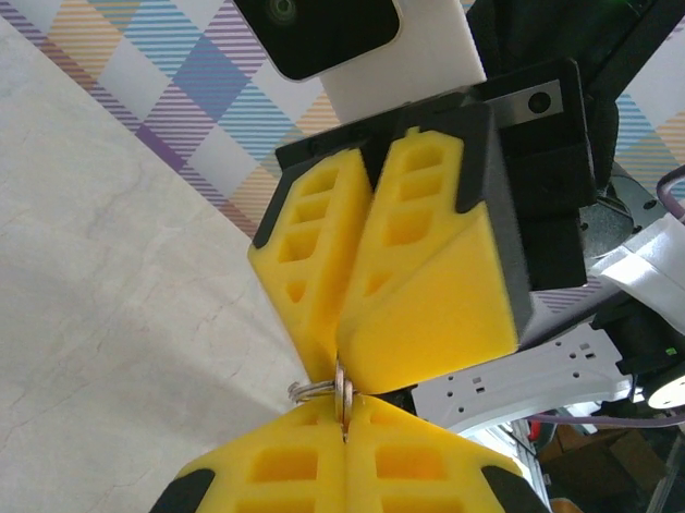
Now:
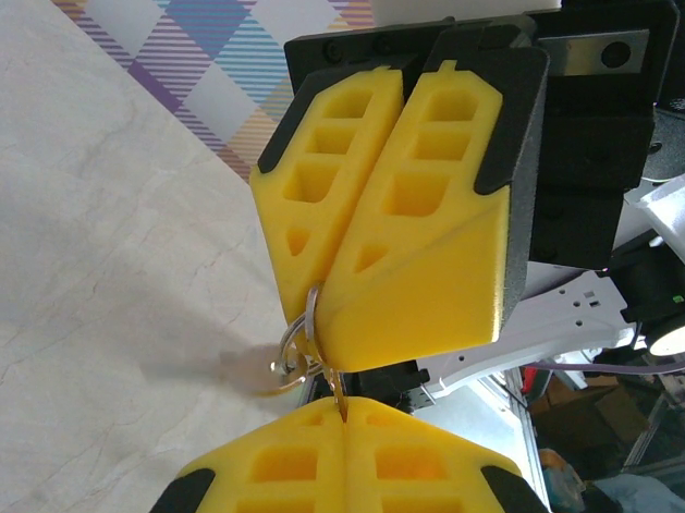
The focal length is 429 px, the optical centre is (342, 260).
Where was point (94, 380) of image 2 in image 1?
[96, 440]
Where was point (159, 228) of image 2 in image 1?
[163, 284]
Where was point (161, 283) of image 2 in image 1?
[164, 339]
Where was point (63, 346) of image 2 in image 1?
[67, 406]
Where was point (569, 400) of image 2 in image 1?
[580, 444]
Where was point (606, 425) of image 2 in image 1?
[622, 471]
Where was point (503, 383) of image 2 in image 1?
[510, 430]
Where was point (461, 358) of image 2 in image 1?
[460, 410]
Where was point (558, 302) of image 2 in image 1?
[554, 353]
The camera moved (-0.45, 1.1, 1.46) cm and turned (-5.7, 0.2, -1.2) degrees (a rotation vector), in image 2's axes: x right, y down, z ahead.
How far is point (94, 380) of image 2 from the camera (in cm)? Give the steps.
In image 1: (96, 440)
Lens distortion: small
Without the rotation = (96, 440) rotated by (5.7, -0.2, 1.2) degrees = (99, 387)
Shift in y = 387 − 380 = 7 px, too small to triangulate
Depth by eye ≈ 34.6 cm
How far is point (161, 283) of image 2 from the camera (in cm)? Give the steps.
In image 1: (164, 339)
Lens distortion: small
Without the rotation = (164, 339) rotated by (5.7, -0.2, 1.2) degrees = (163, 292)
Shift in y = 292 − 283 = 9 px, too small to triangulate
Depth by eye ≈ 44.2 cm
